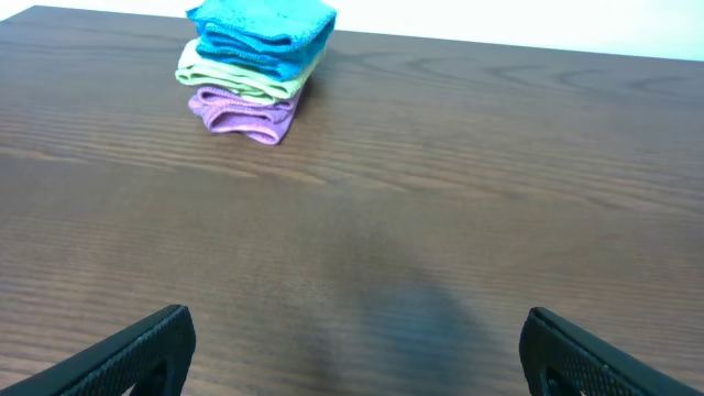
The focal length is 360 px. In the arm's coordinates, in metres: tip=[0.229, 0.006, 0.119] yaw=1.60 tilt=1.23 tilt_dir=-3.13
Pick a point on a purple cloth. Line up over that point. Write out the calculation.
Purple cloth: at (231, 114)
Going straight down, the gripper lands: below the image
Gap right in the image ≈ -0.116 m
Gap up in the image ≈ 0.262 m
Image right, in the arm's axes = (cos(yaw), sin(yaw)) = (cos(1.60), sin(1.60)) = (-0.029, 1.000)
Image up, in the arm's axes = (-sin(yaw), cos(yaw)) = (-1.000, -0.029)
Move = gap right × image right + gap up × image up = -0.116 × (-0.029, 1.000) + 0.262 × (-1.000, -0.029) = (-0.259, -0.124) m
New position = tip + move = (0.229, 0.006) + (-0.259, -0.124) = (-0.030, -0.118) m
Length of the move = √((-0.259)² + (-0.124)²) = 0.287 m
Lined up to begin with (within 0.02 m)? 0.287 ≥ 0.02, so no
